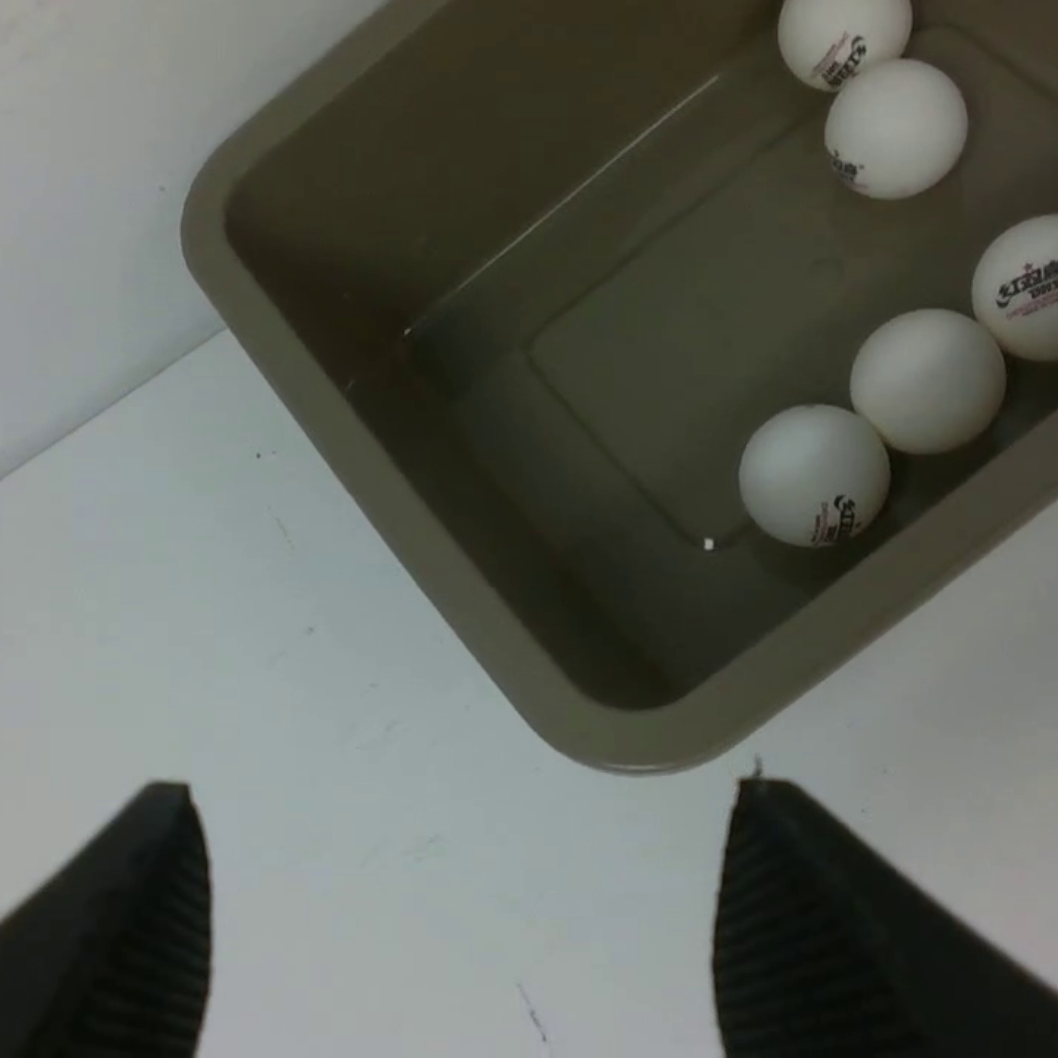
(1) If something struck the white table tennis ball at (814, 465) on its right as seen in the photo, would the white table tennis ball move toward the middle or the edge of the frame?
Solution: The middle
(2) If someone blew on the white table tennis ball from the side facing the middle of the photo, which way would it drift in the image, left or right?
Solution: Right
